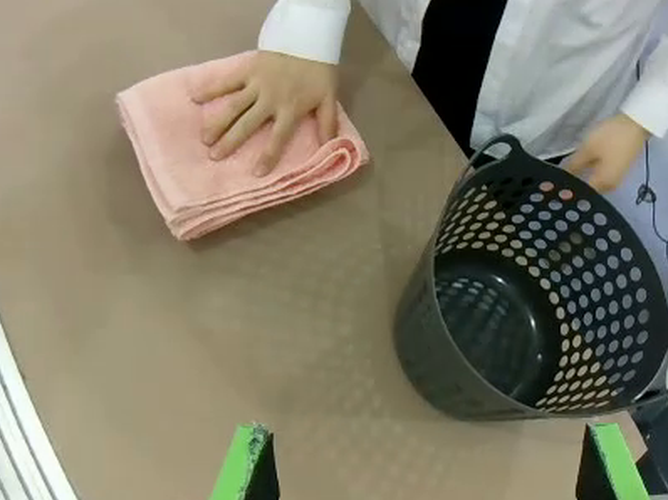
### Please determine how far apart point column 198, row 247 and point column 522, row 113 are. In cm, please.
~44.3 cm

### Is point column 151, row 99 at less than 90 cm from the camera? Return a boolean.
true

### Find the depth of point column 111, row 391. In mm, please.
~584 mm

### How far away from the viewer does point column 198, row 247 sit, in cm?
~66.0 cm

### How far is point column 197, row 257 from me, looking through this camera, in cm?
~65.6 cm

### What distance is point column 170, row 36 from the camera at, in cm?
~76.4 cm

